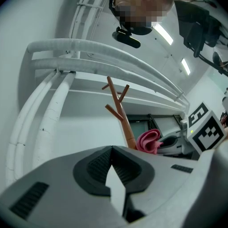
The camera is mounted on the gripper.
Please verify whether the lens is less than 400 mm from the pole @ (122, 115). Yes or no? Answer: yes
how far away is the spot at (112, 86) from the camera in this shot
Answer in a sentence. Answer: The photo places the spot at (112, 86) at a depth of 403 mm.
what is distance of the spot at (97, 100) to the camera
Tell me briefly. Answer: The spot at (97, 100) is at a depth of 745 mm.
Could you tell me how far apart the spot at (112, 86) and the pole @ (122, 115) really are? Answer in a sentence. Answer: A straight line from the spot at (112, 86) to the pole @ (122, 115) would be 221 mm long.
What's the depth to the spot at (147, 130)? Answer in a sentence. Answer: The distance between the lens and the spot at (147, 130) is 1306 mm.
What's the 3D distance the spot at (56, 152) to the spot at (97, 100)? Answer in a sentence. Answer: The 3D distance between the spot at (56, 152) and the spot at (97, 100) comes to 619 mm.
